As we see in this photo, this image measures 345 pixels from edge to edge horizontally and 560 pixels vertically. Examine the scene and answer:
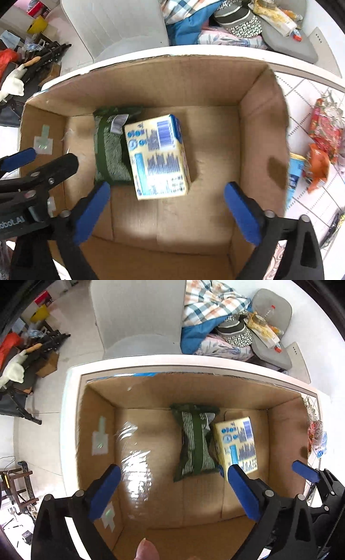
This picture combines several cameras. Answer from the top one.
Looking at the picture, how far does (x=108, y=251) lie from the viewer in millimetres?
171

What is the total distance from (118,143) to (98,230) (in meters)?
0.176

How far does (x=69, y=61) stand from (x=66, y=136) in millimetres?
1525

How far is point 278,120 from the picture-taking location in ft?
0.315

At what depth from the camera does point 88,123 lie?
22.2 centimetres

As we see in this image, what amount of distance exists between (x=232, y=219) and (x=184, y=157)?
12.2 cm

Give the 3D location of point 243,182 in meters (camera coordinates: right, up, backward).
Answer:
(0.094, -0.055, -0.171)

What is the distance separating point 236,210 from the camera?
0.287 ft

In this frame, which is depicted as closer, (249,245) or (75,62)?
(249,245)

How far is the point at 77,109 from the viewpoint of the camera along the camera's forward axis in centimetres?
19.9

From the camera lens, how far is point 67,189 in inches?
8.76

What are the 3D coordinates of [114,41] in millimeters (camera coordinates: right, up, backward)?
(-260, 456, -527)

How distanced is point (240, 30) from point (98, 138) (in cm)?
80.1

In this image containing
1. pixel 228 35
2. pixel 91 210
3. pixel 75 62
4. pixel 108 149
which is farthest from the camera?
pixel 75 62

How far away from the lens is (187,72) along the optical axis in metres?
0.125

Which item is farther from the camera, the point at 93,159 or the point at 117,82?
the point at 93,159

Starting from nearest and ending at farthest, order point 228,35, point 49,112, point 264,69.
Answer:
point 264,69, point 49,112, point 228,35

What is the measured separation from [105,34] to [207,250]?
0.792 metres

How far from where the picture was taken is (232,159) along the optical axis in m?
0.190

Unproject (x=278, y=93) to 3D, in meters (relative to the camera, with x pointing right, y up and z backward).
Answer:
(0.086, 0.037, -0.090)

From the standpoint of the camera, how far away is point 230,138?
0.192m

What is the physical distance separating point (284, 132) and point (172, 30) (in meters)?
0.693

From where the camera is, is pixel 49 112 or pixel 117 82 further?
pixel 49 112
